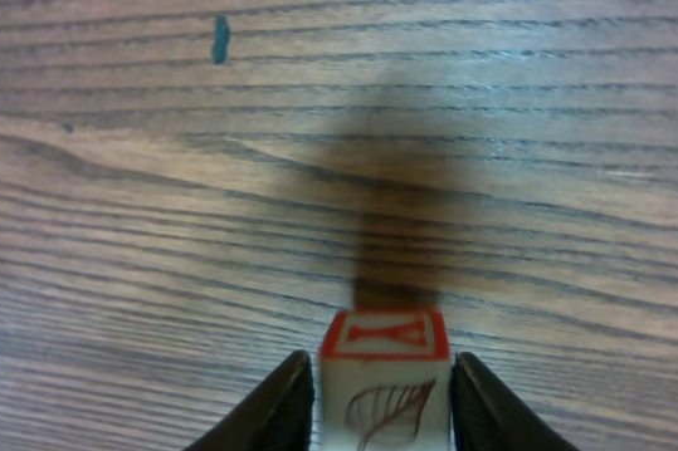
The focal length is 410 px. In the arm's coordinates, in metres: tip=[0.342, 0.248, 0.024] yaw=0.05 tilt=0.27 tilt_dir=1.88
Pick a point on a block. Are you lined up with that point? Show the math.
Block: pixel (385, 353)
Spot straight below the gripper: (379, 373)
Error right in the image ~ 0.001 m
Error up in the image ~ 0.008 m
Image right, in the arm's axes = (cos(yaw), sin(yaw)) = (cos(0.05), sin(0.05)) = (0.999, 0.050)
Image up, in the arm's axes = (-sin(yaw), cos(yaw)) = (-0.050, 0.999)
Move = error right * image right + error up * image up = 0.001 * (0.999, 0.050) + 0.008 * (-0.050, 0.999) = (0.001, 0.008) m
New position = tip + move = (0.342, 0.248) + (0.001, 0.008) = (0.343, 0.256) m
Length of the move = sqrt(0.001**2 + 0.008**2) = 0.008 m
Lined up (within 0.02 m)? 0.008 < 0.02, so yes
